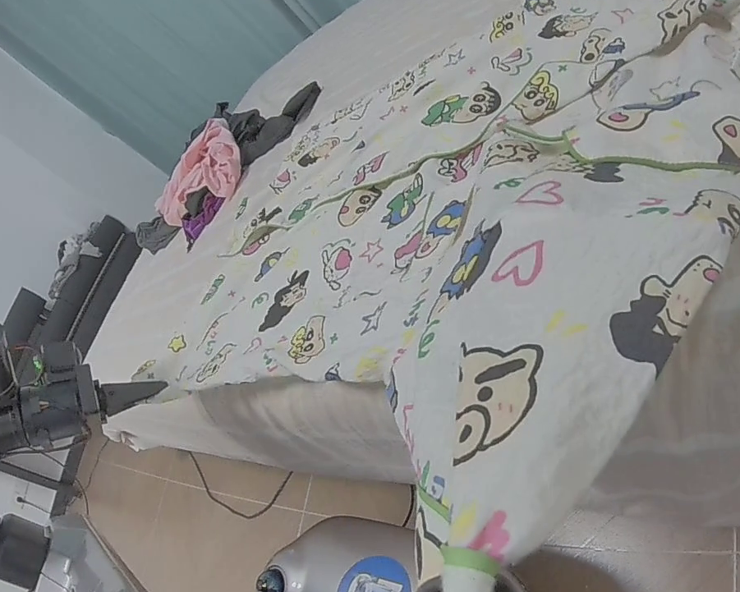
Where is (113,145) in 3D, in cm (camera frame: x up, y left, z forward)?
(98.7, 166.8, 257.8)

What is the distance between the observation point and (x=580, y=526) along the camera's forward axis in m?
0.476

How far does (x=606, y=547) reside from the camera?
435mm

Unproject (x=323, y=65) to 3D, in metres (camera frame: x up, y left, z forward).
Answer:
(0.559, 0.127, 0.998)

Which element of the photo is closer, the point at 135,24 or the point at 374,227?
the point at 374,227

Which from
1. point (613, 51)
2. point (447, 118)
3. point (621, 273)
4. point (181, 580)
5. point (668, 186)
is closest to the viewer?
point (621, 273)

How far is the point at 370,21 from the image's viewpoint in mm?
1009

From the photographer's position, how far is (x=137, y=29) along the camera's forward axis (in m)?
1.879

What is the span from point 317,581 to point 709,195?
0.495m

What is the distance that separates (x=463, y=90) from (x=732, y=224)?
336 millimetres

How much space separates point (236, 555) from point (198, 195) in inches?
32.70

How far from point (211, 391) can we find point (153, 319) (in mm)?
389

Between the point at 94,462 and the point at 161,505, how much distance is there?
120.2cm

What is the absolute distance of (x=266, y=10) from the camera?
1716mm

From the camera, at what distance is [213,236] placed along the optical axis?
747mm

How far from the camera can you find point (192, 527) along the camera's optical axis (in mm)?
1121

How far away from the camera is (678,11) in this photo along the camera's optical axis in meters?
0.235

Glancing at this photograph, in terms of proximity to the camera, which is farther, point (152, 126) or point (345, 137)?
point (152, 126)

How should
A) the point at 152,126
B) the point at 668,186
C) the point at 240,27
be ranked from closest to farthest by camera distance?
the point at 668,186
the point at 240,27
the point at 152,126

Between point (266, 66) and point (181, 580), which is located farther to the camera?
point (266, 66)

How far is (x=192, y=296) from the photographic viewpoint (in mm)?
652

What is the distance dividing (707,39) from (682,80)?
0.178 feet

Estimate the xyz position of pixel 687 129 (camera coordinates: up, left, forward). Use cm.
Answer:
(8.3, -14.1, 15.8)
